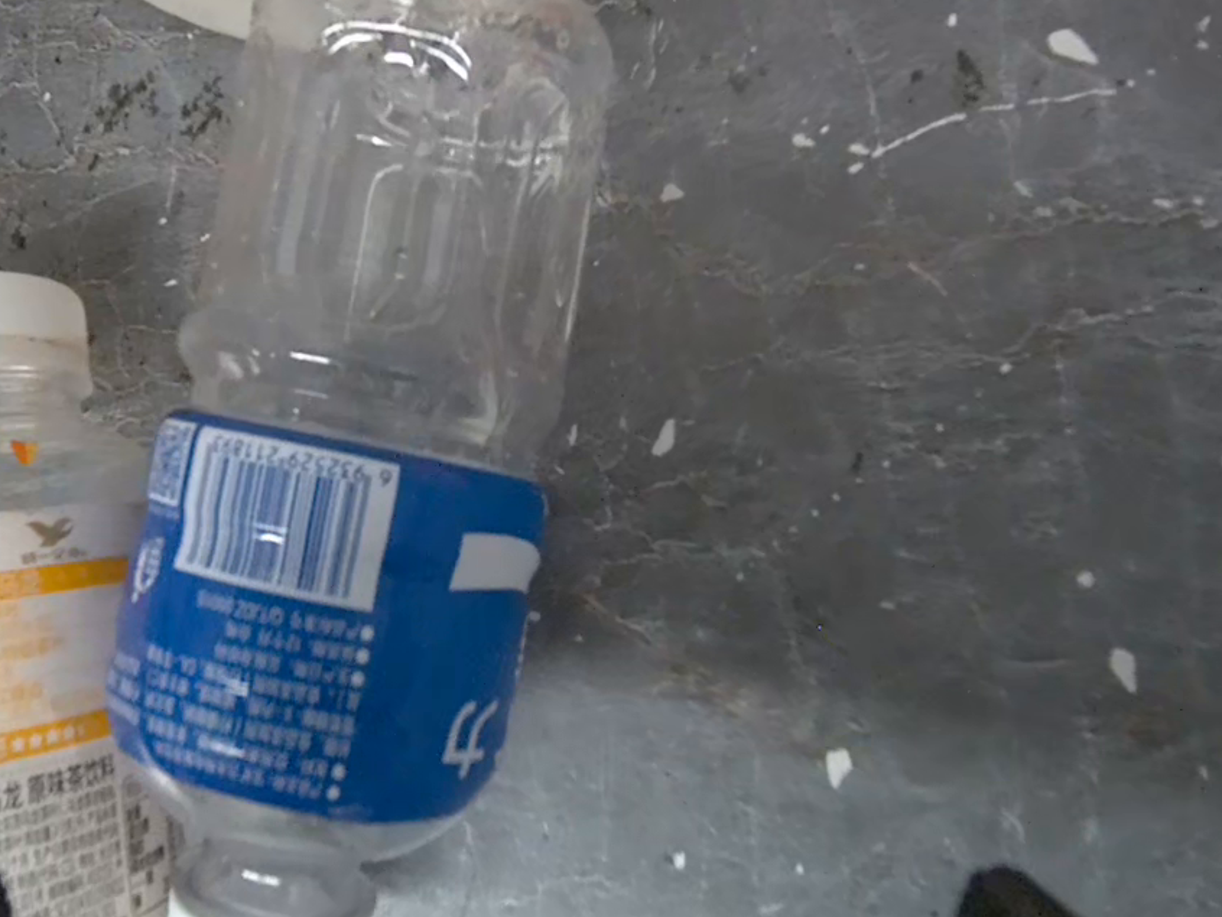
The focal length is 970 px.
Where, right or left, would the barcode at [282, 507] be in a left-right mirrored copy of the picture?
right
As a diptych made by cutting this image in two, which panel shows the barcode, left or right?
left
